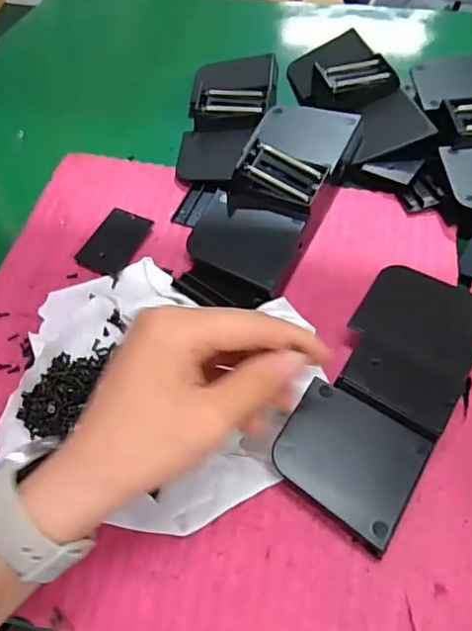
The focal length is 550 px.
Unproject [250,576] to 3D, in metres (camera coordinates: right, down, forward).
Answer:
(0.007, 0.134, 0.288)

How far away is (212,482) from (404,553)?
0.340ft

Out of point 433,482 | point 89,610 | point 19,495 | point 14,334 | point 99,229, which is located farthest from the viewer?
point 99,229

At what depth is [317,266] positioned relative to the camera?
1.272ft

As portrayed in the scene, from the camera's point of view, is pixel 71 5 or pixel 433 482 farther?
pixel 71 5

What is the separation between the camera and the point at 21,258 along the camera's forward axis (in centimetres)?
39.0

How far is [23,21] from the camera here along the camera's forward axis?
1.858 ft

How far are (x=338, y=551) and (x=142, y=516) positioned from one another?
0.104 meters

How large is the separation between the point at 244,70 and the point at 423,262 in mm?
247

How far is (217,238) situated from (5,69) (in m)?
0.353

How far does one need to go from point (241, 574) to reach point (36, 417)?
146mm

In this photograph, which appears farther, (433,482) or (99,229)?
(99,229)

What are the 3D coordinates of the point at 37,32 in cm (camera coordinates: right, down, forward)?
(-21.3, -30.3, 57.2)

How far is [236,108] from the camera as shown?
45.5 centimetres

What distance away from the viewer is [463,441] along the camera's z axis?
0.326 meters

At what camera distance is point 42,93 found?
583mm

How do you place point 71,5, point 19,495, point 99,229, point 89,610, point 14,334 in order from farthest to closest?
point 71,5 → point 99,229 → point 14,334 → point 89,610 → point 19,495

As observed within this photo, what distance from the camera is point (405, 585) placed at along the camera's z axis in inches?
11.24

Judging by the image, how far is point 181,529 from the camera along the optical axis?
293 millimetres

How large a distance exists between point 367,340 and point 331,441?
0.063m

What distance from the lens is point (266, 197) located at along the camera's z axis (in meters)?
0.390

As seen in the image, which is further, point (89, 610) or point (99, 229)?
point (99, 229)

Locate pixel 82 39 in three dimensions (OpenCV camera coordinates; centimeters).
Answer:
(-17.0, -30.6, 59.6)
